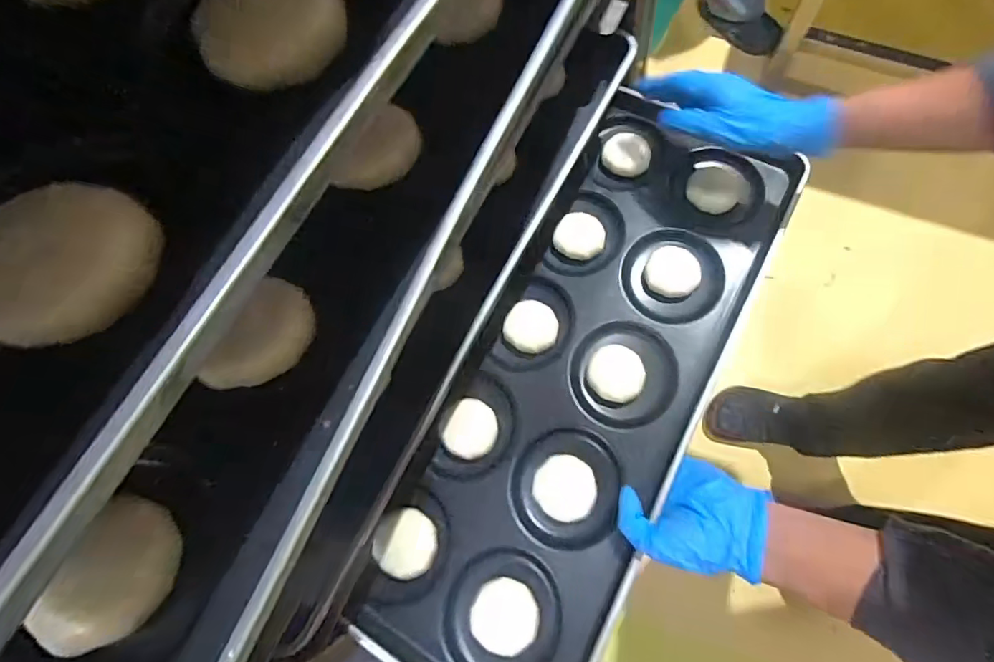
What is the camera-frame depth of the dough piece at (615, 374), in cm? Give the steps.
Edge pixels: (583, 374), (646, 374)
Real size across the line of sight ≈ 6.3 cm
Size in the image = 646 − 583 = 63 px
Focal length ≈ 530 px
Distance = focal length × real size / size in the image = 530 × 6.3 / 63 = 53.0 cm
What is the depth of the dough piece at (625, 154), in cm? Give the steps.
Edge pixels: (600, 154), (651, 154)
Real size across the line of sight ≈ 6.1 cm
Size in the image = 651 − 600 = 51 px
Distance = focal length × real size / size in the image = 530 × 6.1 / 51 = 63.4 cm
